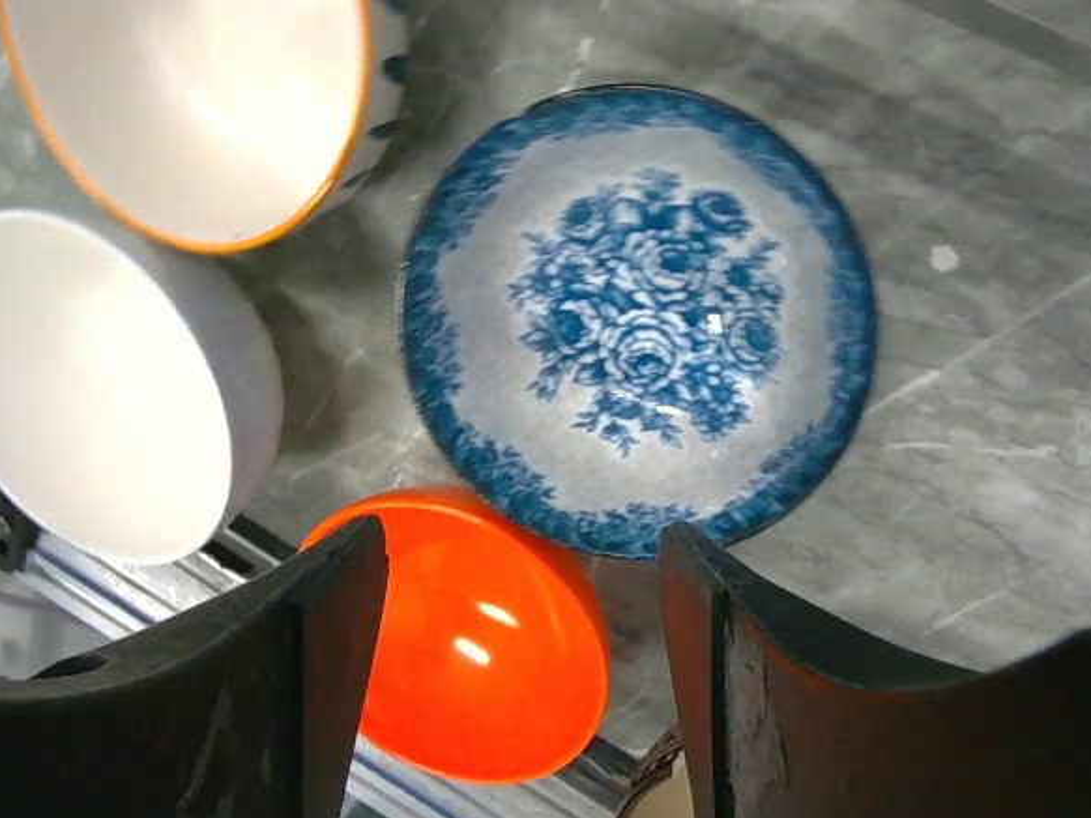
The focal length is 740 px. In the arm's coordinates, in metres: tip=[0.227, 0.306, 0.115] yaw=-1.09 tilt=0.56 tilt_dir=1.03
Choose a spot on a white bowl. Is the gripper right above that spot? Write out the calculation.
White bowl: at (109, 375)
Going straight down, the gripper lands at: (631, 386)
Offset right in the picture: about -0.175 m
Offset up in the picture: about -0.005 m
Picture right, in the arm's axes = (cos(yaw), sin(yaw)) = (cos(-1.09), sin(-1.09)) = (0.462, -0.887)
Picture up, in the arm's axes = (-sin(yaw), cos(yaw)) = (0.887, 0.462)
Move = offset right * picture right + offset up * picture up = -0.175 * (0.462, -0.887) + (-0.005) * (0.887, 0.462) = (-0.085, 0.153) m
New position = tip + move = (0.227, 0.306) + (-0.085, 0.153) = (0.142, 0.459) m
Length of the move = sqrt((-0.085)^2 + 0.153^2) = 0.175 m
Lined up (within 0.02 m)? 0.175 >= 0.02, so no
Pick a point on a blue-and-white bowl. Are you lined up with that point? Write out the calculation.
Blue-and-white bowl: at (640, 304)
Going straight down, the gripper lands at: (631, 386)
Offset right in the picture: about 0.000 m
Offset up in the picture: about 0.025 m
Picture right, in the arm's axes = (cos(yaw), sin(yaw)) = (cos(-1.09), sin(-1.09)) = (0.462, -0.887)
Picture up, in the arm's axes = (-sin(yaw), cos(yaw)) = (0.887, 0.462)
Move = offset right * picture right + offset up * picture up = 0.000 * (0.462, -0.887) + 0.025 * (0.887, 0.462) = (0.022, 0.012) m
New position = tip + move = (0.227, 0.306) + (0.022, 0.012) = (0.249, 0.318) m
Length of the move = sqrt(0.022^2 + 0.012^2) = 0.025 m
Lined up (within 0.02 m)? 0.025 >= 0.02, so no
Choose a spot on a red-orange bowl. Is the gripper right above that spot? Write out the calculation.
Red-orange bowl: at (491, 663)
Going straight down, the gripper lands at: (631, 386)
Offset right in the picture: about -0.043 m
Offset up in the picture: about -0.106 m
Picture right, in the arm's axes = (cos(yaw), sin(yaw)) = (cos(-1.09), sin(-1.09)) = (0.462, -0.887)
Picture up, in the arm's axes = (-sin(yaw), cos(yaw)) = (0.887, 0.462)
Move = offset right * picture right + offset up * picture up = -0.043 * (0.462, -0.887) + (-0.106) * (0.887, 0.462) = (-0.114, -0.011) m
New position = tip + move = (0.227, 0.306) + (-0.114, -0.011) = (0.113, 0.295) m
Length of the move = sqrt((-0.114)^2 + (-0.011)^2) = 0.115 m
Lined up (within 0.02 m)? 0.115 >= 0.02, so no
